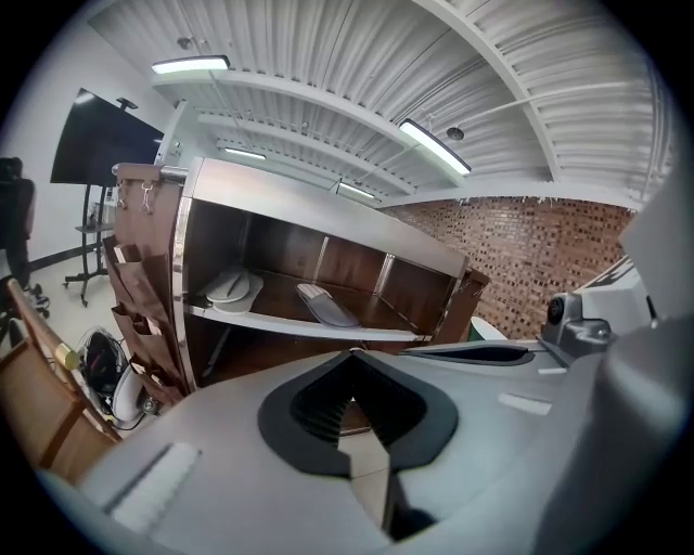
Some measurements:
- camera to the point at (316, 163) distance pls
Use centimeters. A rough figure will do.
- 402 centimeters
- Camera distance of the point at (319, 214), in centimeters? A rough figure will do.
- 30 centimeters
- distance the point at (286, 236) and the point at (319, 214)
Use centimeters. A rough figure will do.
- 44 centimeters
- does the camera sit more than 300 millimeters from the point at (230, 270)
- yes
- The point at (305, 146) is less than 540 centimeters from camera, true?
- yes
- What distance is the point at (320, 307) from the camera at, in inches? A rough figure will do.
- 18 inches
